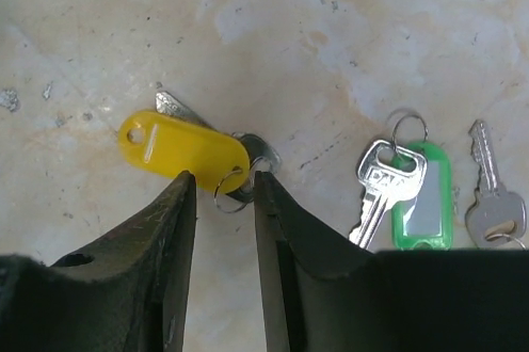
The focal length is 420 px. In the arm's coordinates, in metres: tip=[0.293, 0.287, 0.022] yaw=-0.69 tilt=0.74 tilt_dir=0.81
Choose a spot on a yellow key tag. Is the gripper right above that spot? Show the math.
Yellow key tag: pixel (163, 145)
Spot straight below the gripper: (226, 177)
Offset right in the picture ≈ -0.022 m
Offset up in the picture ≈ 0.011 m
Picture right, in the arm's axes = (cos(yaw), sin(yaw)) = (cos(-0.69), sin(-0.69)) = (0.771, -0.637)
Picture up, in the arm's axes = (-sin(yaw), cos(yaw)) = (0.637, 0.771)
Move = offset right * picture right + offset up * picture up = -0.022 * (0.771, -0.637) + 0.011 * (0.637, 0.771) = (-0.010, 0.022) m
Goal = tip + move = (0.293, 0.287) + (-0.010, 0.022) = (0.283, 0.309) m
Length of the move = sqrt((-0.010)^2 + 0.022^2) = 0.024 m
Lined up (within 0.02 m)? 0.024 >= 0.02, so no
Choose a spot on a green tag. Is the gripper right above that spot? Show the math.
Green tag: pixel (421, 220)
Spot straight below the gripper: (226, 177)
Offset right in the picture ≈ 0.077 m
Offset up in the picture ≈ -0.018 m
Picture right, in the arm's axes = (cos(yaw), sin(yaw)) = (cos(-0.69), sin(-0.69)) = (0.771, -0.637)
Picture up, in the arm's axes = (-sin(yaw), cos(yaw)) = (0.637, 0.771)
Move = offset right * picture right + offset up * picture up = 0.077 * (0.771, -0.637) + (-0.018) * (0.637, 0.771) = (0.048, -0.063) m
Goal = tip + move = (0.293, 0.287) + (0.048, -0.063) = (0.341, 0.224) m
Length of the move = sqrt(0.048^2 + (-0.063)^2) = 0.079 m
Lined up (within 0.02 m)? 0.079 >= 0.02, so no
